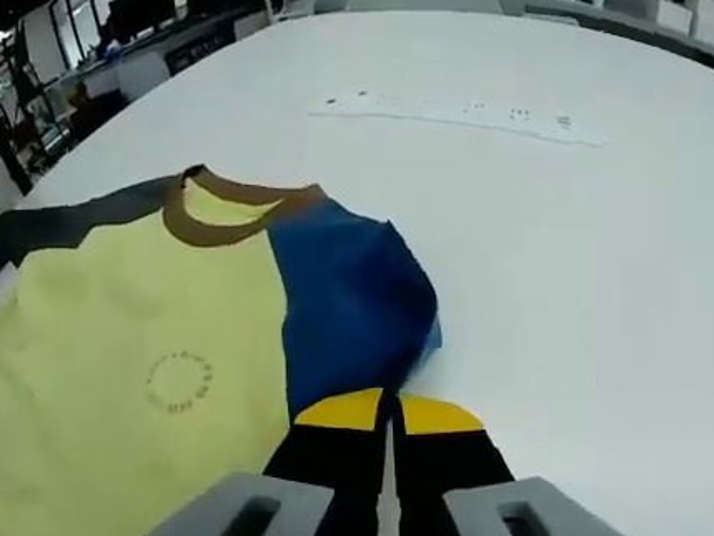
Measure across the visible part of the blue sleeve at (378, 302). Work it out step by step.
Real size ≈ 6.8 cm
Edges: (286, 312), (435, 296)
Size in the image = sqrt((435 - 286)^2 + (312 - 296)^2) = 150 px
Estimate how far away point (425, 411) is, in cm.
9.2
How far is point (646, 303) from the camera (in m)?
0.157
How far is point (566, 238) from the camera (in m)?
0.199
